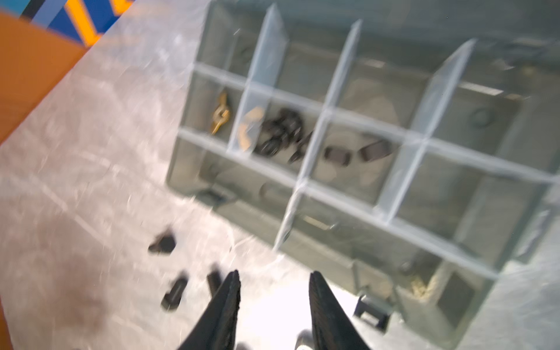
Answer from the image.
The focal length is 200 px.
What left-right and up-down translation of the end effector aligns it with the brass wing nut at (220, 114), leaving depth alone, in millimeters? left 62 mm and up 36 mm
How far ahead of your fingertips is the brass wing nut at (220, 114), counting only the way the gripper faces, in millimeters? 182 mm
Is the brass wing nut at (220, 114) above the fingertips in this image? yes
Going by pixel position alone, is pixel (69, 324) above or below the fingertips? below
